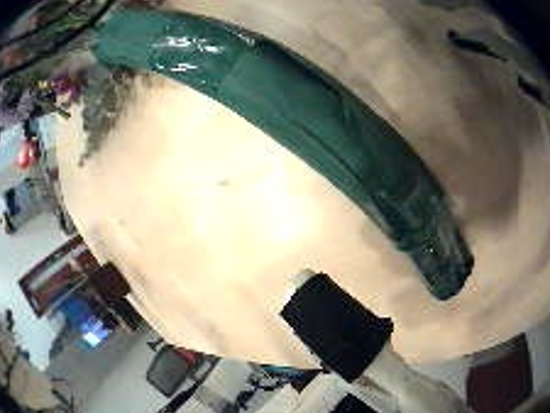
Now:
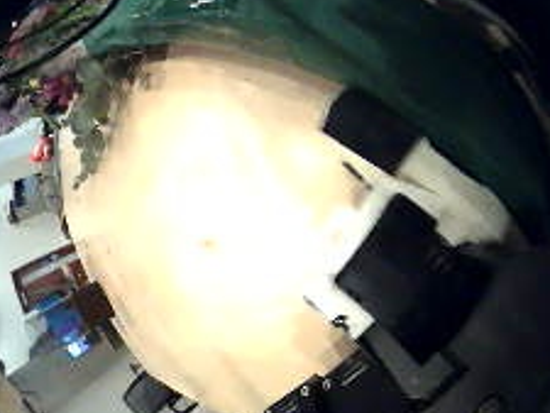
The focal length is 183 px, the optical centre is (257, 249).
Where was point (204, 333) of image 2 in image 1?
[224, 272]
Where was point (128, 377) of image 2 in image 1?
[148, 356]
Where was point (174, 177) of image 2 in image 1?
[189, 133]
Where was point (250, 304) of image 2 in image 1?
[265, 229]
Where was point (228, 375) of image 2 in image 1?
[249, 311]
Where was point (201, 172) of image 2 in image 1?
[215, 124]
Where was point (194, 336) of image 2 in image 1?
[215, 278]
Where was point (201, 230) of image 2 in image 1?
[218, 173]
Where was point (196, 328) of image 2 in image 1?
[217, 270]
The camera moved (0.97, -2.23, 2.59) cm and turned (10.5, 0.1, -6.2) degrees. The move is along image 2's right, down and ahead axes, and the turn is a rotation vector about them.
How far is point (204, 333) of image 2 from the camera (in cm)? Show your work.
In image 1: (224, 272)
Lens distortion: too large to triangulate
Depth by eye ≈ 15.3 cm
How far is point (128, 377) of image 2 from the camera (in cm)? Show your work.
In image 1: (148, 356)
Lens distortion: too large to triangulate
Depth by eye ≈ 189.1 cm
